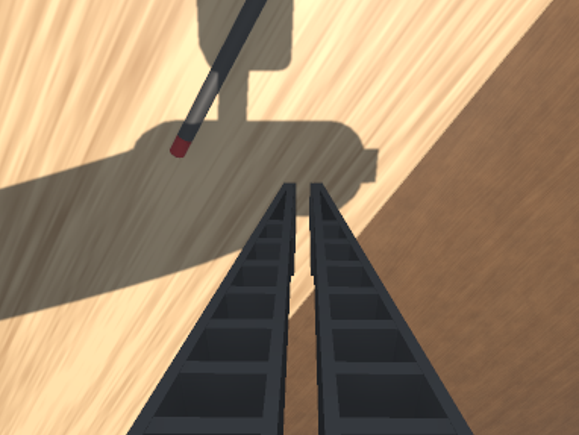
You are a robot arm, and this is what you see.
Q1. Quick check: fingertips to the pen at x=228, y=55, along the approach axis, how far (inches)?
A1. 3

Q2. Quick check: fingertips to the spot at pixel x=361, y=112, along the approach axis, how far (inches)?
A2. 3

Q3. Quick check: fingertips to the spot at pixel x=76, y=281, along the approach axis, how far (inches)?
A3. 3

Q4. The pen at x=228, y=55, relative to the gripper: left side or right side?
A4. left

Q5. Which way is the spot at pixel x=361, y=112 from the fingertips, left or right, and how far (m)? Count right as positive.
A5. 0.03

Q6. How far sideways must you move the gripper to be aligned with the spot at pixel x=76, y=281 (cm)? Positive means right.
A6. -15

